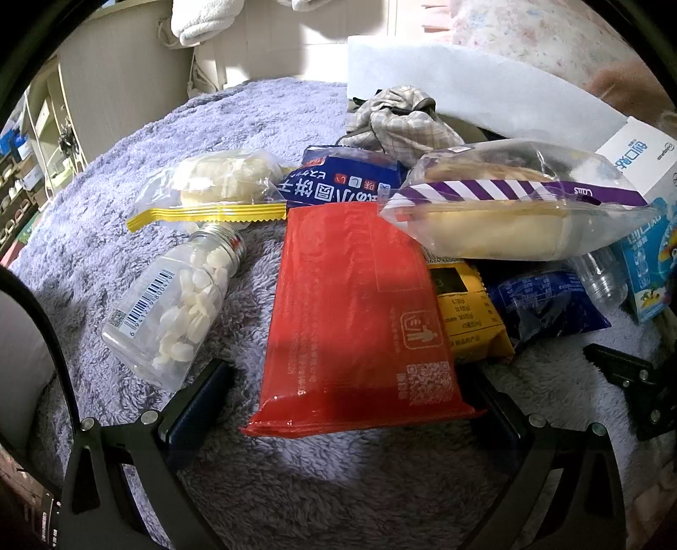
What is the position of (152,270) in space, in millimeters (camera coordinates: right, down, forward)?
(-83, -7, 91)

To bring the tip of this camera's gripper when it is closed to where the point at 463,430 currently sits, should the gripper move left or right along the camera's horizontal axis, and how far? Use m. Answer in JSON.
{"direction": "right", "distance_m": 0.046}

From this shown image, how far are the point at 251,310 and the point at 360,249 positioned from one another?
60 millimetres

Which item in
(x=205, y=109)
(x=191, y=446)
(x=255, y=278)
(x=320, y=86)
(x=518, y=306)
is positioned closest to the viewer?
(x=191, y=446)

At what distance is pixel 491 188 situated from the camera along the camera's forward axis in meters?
0.07

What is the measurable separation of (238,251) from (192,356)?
0.06 metres

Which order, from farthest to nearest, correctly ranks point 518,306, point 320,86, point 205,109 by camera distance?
point 320,86
point 205,109
point 518,306

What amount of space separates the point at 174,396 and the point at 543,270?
16.4 centimetres

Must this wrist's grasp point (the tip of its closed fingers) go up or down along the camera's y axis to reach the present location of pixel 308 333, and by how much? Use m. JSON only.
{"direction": "up", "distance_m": 0.022}

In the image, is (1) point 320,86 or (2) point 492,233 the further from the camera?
(1) point 320,86

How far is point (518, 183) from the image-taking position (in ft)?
0.23

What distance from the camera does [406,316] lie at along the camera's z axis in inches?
2.99

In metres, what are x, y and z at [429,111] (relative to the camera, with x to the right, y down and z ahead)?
(0.060, -0.123, 0.144)

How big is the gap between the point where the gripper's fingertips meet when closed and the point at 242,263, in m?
0.07

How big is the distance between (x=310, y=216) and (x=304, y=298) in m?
0.04

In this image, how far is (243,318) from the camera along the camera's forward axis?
0.11 metres

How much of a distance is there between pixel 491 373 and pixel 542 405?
33 millimetres

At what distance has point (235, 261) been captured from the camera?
0.12 m

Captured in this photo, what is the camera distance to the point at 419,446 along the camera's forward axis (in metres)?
0.08

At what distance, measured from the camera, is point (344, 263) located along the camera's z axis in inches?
3.54

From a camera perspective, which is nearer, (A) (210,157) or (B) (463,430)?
(B) (463,430)

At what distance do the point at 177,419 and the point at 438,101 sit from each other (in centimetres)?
23.1

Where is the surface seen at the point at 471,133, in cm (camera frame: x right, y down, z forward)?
(9.2, -11.1, 14.6)

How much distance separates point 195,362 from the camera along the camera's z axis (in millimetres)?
100

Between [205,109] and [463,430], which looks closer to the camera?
[463,430]

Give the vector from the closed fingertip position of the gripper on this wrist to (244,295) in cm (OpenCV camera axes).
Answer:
(-4.9, -3.1, -0.9)

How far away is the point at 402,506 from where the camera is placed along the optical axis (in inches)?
2.56
